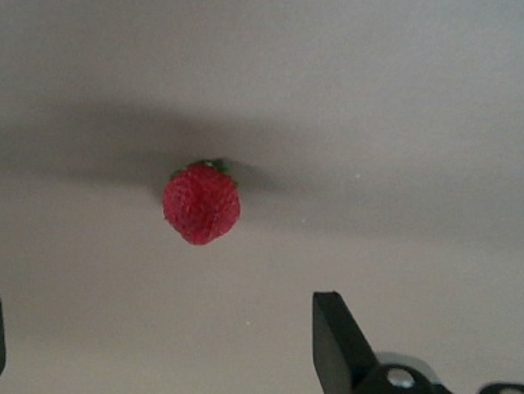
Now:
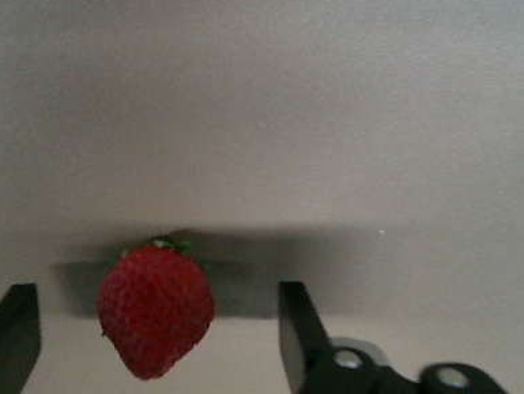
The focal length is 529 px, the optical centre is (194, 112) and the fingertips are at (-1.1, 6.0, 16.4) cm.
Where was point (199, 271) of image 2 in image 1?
[233, 184]
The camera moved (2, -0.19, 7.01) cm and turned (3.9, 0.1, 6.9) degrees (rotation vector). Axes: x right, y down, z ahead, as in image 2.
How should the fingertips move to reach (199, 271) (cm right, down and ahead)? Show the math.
In image 1: (233, 184)
Lens distortion: small
With the camera's turn undone = (233, 184) rotated by (-3.9, -0.1, -6.9) degrees = (243, 216)
Shift in y = 216 - 271 = -55 px
Pixels from centre = 216 - 112 = 104 px
Depth = (focal length · move down - pixels from centre · move ahead) / shift = (529 · (-0.19) - 104 · 7.01) / (-55) = (-100.51 - 729.04) / (-55) = -829.55 / (-55) = 15.1 cm
Right of the camera = (x - centre x) · depth / focal length = (199 - 194) · 15.1 / 529 = 0.1 cm
Down from the camera = (y - centre y) · depth / focal length = (271 - 112) · 15.1 / 529 = 4.5 cm
From the fingertips = (right, down, depth) - fingertips = (0.1, 4.5, 15.1) - (-1.1, 6.0, 16.4) = (1.2, -1.5, -1.3) cm
Would the fingertips close on that exact spot? maybe
